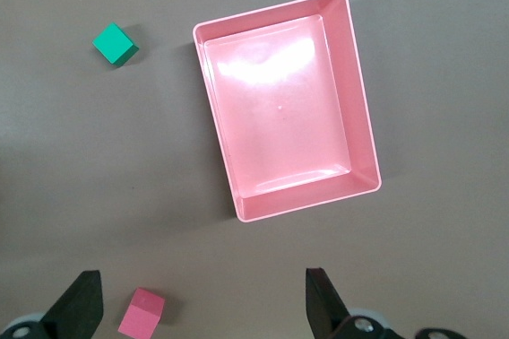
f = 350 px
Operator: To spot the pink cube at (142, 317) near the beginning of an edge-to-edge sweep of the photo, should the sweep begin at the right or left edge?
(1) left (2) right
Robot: (1) left
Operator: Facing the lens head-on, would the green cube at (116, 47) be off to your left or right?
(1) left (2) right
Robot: (2) right
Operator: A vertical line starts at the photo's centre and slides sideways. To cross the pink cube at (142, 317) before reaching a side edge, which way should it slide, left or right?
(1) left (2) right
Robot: (1) left
